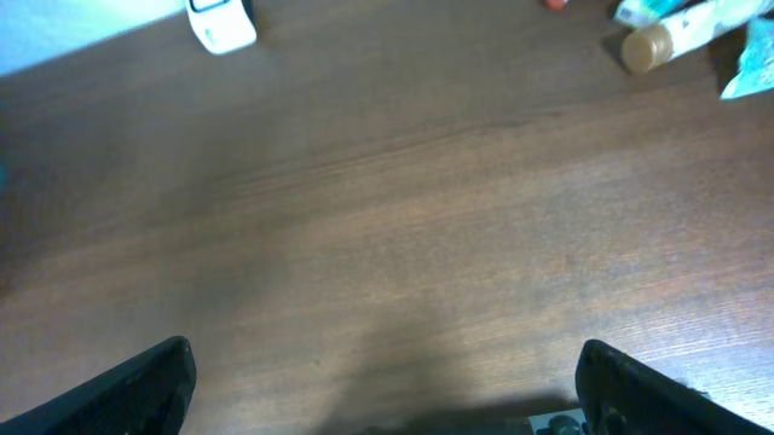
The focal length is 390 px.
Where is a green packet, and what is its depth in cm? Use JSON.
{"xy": [754, 80], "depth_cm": 42.7}
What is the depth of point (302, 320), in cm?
46.8
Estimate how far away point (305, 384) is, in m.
0.442
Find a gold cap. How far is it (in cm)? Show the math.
Position in the image: (646, 52)
Edge pixels: (638, 30), (655, 66)
Span in the image = sqrt((655 - 638)^2 + (66 - 30)^2) = 40 px
Actual span: about 4.5 cm
Depth = focal length * actual span / span in the image = 390 * 4.5 / 40 = 43.9 cm
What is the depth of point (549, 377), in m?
0.389
